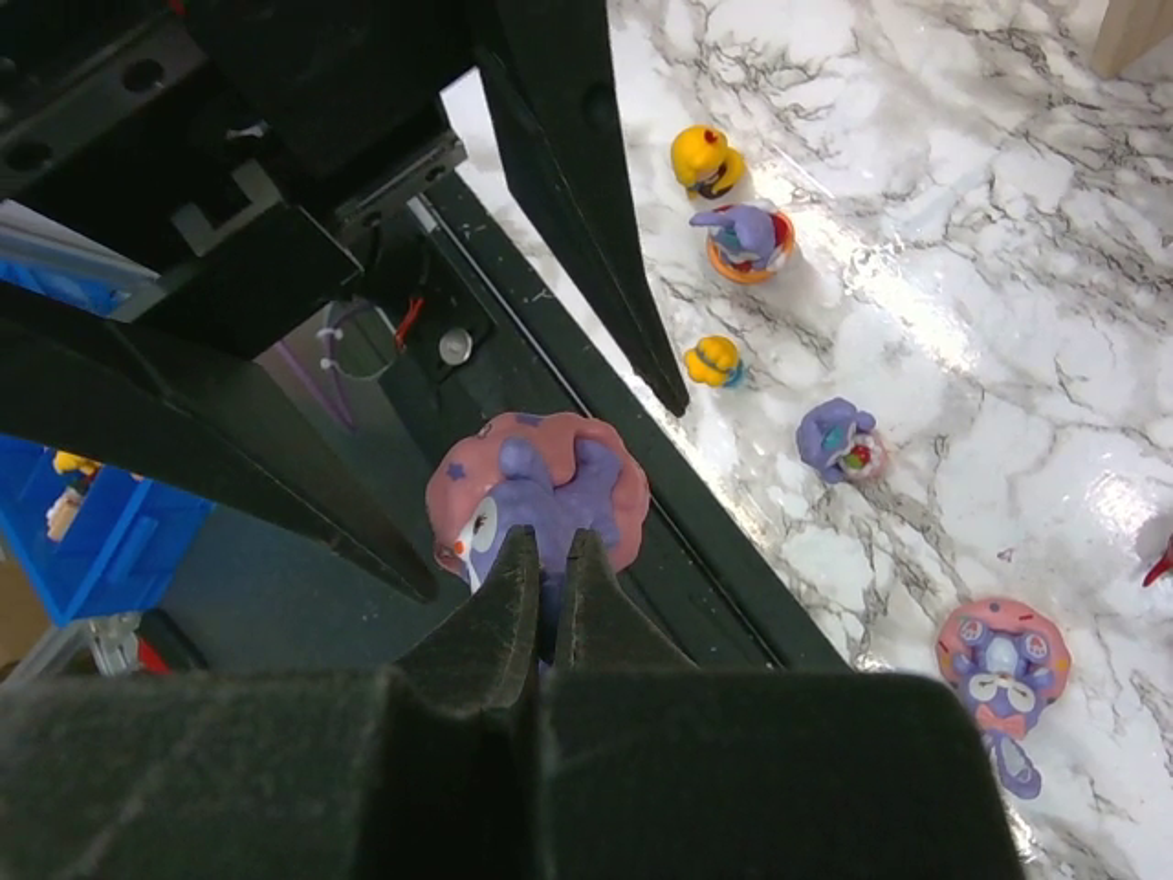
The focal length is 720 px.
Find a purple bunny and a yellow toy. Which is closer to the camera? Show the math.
Purple bunny: at (526, 499), depth ≈ 16.9 cm
Yellow toy: at (706, 165), depth ≈ 43.4 cm
Compare the depths: 16.9 < 43.4
Closer: purple bunny
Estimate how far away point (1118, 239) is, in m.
0.38
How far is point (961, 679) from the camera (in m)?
0.38
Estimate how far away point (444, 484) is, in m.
0.19
